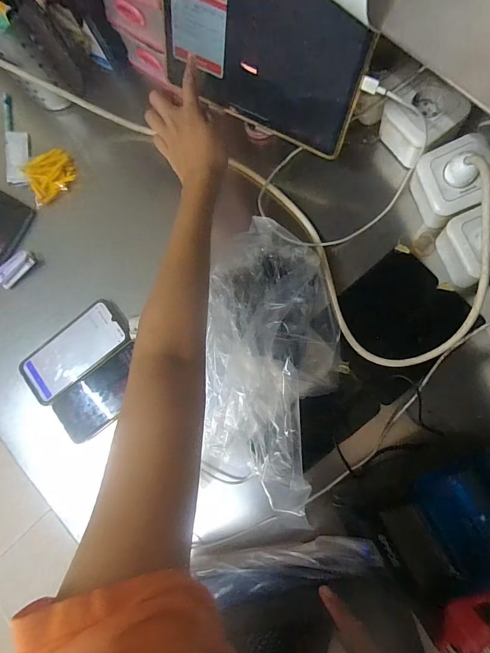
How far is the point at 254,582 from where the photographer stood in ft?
1.202

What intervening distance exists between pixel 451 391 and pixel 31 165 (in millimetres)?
718

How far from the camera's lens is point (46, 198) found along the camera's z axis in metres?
0.579

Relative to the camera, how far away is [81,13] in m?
0.532

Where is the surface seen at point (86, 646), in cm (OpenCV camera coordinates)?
(-6.9, 14.0, 14.1)

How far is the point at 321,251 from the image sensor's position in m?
0.482

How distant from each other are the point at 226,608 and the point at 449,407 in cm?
36.6

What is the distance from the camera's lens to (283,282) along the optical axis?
446 millimetres

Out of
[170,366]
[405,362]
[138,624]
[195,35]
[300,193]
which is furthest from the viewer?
[300,193]

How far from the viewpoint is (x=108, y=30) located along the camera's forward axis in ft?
1.855

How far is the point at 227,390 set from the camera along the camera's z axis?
46.5 centimetres

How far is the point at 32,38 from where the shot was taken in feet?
1.773

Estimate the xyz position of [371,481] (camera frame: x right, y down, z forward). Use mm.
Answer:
(161, 198, 413)

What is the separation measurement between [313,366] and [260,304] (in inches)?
4.12

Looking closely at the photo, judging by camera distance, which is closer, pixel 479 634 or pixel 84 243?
pixel 479 634

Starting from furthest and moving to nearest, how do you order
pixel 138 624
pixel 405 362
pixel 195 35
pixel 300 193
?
pixel 300 193, pixel 195 35, pixel 405 362, pixel 138 624

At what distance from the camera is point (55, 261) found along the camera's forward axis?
0.594 meters

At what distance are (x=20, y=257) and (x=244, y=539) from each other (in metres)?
0.527

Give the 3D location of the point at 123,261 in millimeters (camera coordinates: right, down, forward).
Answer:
(-216, -111, 649)

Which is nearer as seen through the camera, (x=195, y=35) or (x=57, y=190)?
(x=195, y=35)

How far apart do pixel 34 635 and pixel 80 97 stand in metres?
0.673

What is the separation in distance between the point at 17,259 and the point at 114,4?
1.209ft
